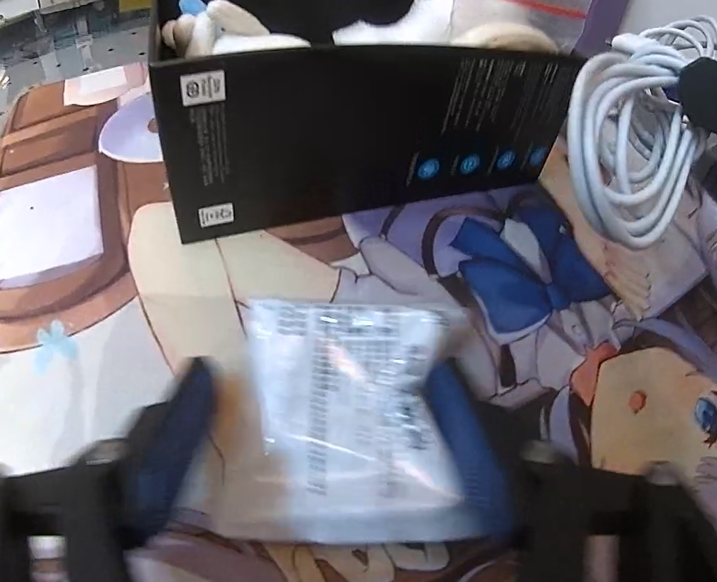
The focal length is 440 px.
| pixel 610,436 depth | 133 mm |
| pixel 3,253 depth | 140 mm |
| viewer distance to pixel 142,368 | 126 mm |
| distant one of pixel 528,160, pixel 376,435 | Pixel 528,160 |
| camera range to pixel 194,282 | 148 mm |
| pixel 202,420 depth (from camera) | 97 mm |
